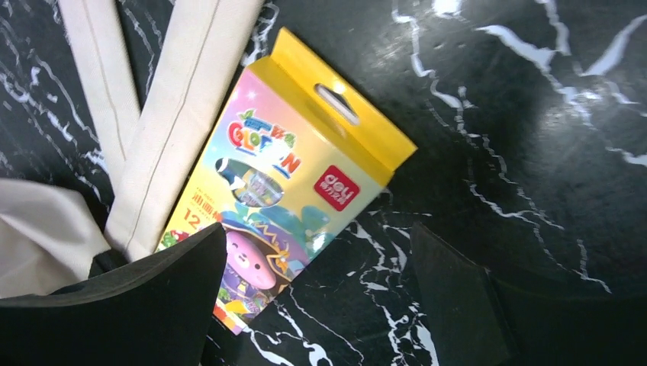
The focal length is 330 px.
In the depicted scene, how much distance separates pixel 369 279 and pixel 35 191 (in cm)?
28.3

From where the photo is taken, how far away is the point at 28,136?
290 mm

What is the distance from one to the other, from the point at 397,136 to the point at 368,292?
4.01 inches

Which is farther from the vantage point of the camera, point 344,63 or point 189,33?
point 189,33

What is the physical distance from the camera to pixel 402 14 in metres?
0.14

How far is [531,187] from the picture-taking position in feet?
0.47

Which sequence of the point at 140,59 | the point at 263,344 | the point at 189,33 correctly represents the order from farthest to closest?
the point at 263,344 → the point at 140,59 → the point at 189,33

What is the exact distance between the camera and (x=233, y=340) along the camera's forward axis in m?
0.28

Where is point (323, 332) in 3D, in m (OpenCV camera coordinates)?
(0.000, 0.103, 0.234)

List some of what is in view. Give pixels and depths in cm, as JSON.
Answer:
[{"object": "crayon box", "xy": [290, 175], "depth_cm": 16.9}]

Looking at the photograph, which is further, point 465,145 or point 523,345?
point 465,145

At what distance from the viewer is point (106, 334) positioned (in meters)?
0.07

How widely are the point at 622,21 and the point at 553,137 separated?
43 millimetres

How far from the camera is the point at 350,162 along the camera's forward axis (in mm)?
153

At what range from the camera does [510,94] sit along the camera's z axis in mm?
134

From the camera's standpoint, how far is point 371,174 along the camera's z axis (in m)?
0.15

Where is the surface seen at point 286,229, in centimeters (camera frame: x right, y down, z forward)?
(-2.1, 2.4, 18.5)

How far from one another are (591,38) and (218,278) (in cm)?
16.8
